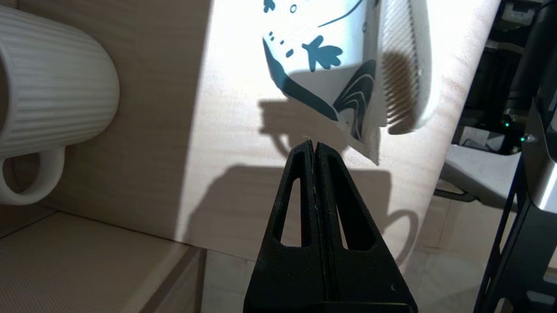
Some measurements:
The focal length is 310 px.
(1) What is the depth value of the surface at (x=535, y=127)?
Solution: 0.348 m
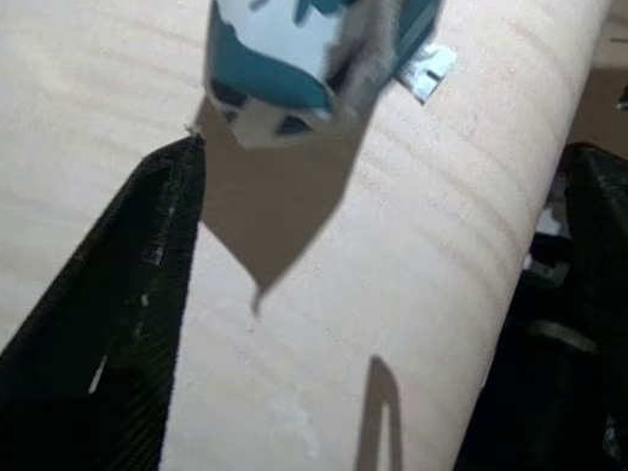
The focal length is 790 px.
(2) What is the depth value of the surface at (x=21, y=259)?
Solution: 0.238 m
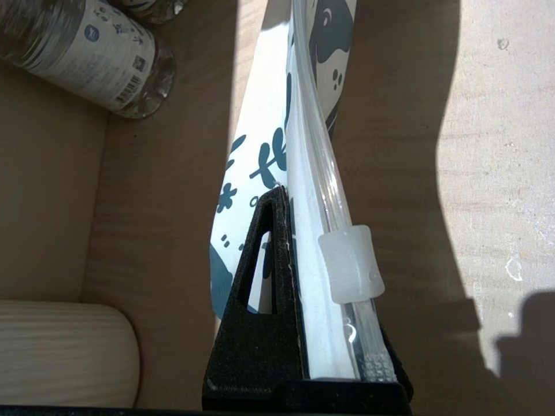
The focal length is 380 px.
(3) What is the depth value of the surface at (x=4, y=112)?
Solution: 0.266 m
